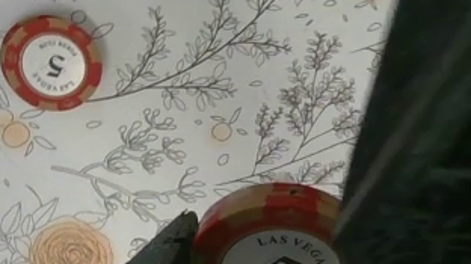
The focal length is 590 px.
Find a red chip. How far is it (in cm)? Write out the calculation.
Pixel: (52, 65)
Edge pixels: (2, 63), (101, 63)
Apparent span = 101 - 2 = 99 px
Actual span ≈ 4.1 cm
Distance from the camera = focal length × actual span / apparent span = 590 × 4.1 / 99 = 24.4 cm
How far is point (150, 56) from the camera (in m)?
0.27
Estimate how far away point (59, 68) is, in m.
0.25
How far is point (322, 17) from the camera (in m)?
0.27
